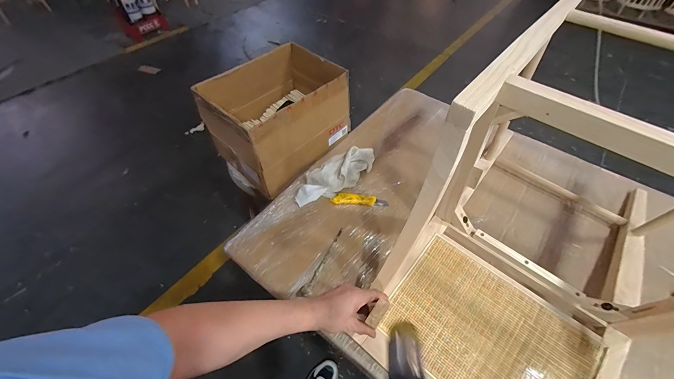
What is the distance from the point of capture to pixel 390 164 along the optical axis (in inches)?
39.42

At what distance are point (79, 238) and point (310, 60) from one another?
1762 millimetres

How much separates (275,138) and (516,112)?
579 mm

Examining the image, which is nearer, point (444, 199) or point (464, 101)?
point (464, 101)

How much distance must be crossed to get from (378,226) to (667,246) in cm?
85.5

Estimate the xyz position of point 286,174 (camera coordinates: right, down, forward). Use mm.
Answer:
(-165, -49, 944)

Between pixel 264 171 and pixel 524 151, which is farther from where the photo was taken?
pixel 524 151

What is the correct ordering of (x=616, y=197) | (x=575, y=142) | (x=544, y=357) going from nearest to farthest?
(x=544, y=357), (x=616, y=197), (x=575, y=142)

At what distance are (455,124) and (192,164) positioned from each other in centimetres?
182.9

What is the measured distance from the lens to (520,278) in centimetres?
68.7

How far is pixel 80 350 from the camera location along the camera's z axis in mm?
249

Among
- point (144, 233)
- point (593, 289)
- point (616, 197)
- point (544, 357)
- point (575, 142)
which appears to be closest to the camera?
point (544, 357)

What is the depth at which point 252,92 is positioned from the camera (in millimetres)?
1025

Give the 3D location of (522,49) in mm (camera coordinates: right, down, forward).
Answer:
(334, -253, 525)

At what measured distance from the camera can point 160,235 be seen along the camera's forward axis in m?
1.680

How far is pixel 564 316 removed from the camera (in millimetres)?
636

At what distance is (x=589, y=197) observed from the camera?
93.7cm

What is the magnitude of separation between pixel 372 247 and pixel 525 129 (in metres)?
2.198

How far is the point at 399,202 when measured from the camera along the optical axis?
899 mm

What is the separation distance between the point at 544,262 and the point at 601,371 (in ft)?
0.876

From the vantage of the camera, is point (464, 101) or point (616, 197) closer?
point (464, 101)

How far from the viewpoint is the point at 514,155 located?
1028 millimetres

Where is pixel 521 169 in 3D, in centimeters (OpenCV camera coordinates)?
(63.0, -6.8, 99.1)
